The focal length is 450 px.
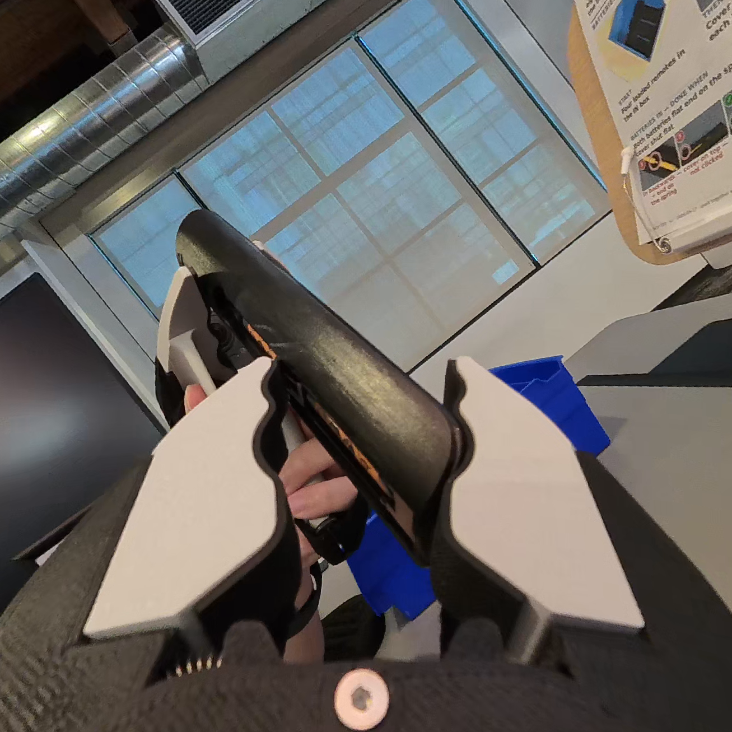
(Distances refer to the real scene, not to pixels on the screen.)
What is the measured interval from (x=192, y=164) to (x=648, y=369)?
3.261 metres

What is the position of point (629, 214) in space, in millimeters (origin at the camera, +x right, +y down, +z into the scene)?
(232, -132, 401)

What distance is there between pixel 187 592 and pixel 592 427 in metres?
0.457

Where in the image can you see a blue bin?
(553,400)

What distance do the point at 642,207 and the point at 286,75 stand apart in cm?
332.2

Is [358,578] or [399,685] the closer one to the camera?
[399,685]

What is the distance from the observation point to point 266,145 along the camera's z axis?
123.58 inches

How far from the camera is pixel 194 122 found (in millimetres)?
3044

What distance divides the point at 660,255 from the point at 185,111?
339.0 centimetres

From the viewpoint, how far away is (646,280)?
3.101m

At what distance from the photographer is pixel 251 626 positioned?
2.34 inches

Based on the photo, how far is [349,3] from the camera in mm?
3114

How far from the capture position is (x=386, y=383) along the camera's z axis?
0.107 metres

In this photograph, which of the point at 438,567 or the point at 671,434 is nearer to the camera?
the point at 438,567

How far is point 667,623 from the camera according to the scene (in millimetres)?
60

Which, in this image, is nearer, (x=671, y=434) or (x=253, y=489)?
(x=253, y=489)

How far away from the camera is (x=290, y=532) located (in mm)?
76

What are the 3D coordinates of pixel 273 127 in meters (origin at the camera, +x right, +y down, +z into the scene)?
(-0.626, -1.599, 3.145)
